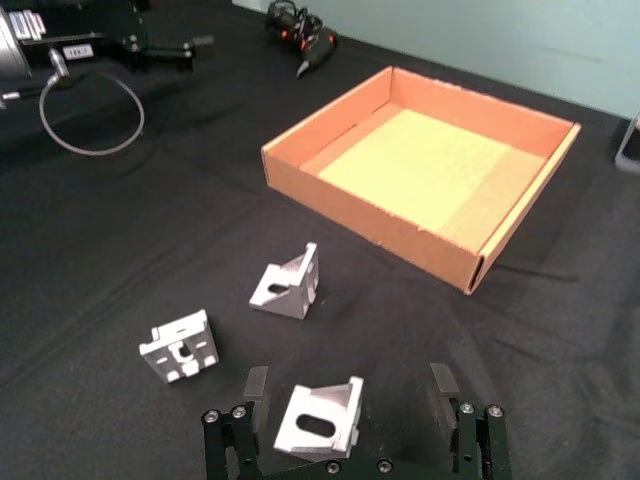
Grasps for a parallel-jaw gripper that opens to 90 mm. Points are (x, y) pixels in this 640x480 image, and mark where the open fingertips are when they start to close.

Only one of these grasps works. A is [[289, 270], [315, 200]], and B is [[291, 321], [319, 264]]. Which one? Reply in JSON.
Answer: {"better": "B", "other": "blocked"}

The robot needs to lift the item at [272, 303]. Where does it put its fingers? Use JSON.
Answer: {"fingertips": [[287, 341], [319, 248]]}

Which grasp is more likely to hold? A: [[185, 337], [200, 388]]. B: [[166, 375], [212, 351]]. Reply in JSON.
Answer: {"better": "A", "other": "too_narrow"}

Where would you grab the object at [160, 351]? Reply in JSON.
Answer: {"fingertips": [[133, 393], [241, 335]]}

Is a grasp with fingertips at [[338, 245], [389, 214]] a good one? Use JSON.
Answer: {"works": true}

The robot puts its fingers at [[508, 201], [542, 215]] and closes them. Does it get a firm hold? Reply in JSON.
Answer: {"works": true}

